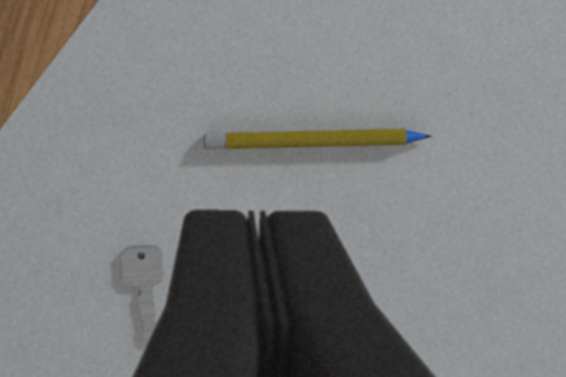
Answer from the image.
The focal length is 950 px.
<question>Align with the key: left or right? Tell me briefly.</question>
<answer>Pretty sure it's left.</answer>
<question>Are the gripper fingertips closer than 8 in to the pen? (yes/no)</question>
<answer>No</answer>
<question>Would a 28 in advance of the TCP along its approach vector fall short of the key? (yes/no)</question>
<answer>No</answer>
